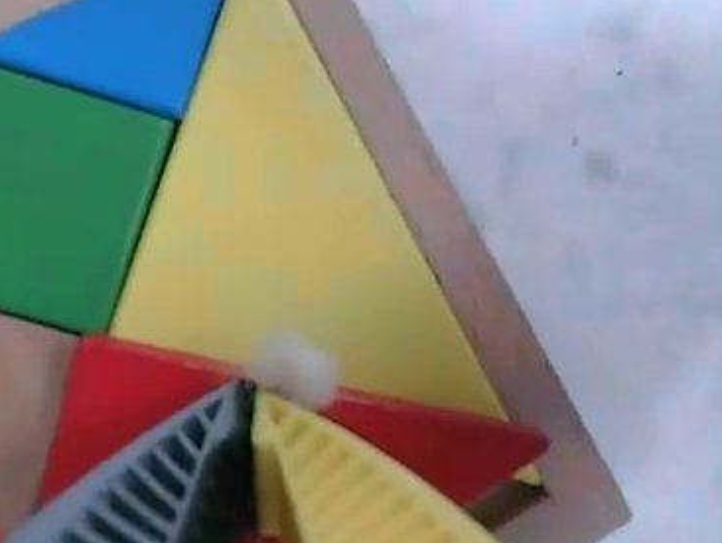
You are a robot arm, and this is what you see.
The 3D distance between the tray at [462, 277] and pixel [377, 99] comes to 32 millimeters.
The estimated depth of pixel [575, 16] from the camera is 155 millimeters.
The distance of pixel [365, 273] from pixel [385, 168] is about 17 millimeters.
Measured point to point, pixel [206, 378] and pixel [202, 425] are 16 millimeters apart.
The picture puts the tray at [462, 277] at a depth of 146 millimeters.
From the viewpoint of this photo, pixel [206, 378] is 133 millimeters away.
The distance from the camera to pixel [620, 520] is 148 millimeters.
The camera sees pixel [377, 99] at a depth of 146 millimeters.
